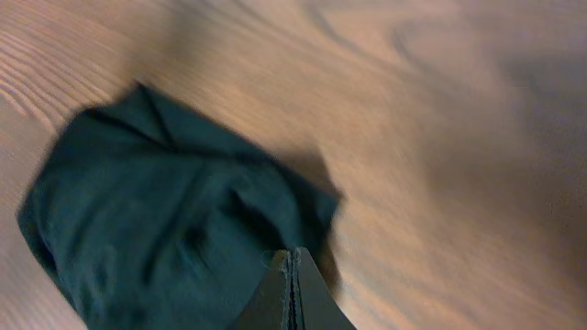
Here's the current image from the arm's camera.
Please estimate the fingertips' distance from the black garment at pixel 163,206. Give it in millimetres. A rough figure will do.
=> 198 mm
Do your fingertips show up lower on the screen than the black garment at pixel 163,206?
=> yes
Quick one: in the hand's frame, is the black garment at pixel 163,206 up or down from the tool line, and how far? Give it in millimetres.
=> 71 mm down
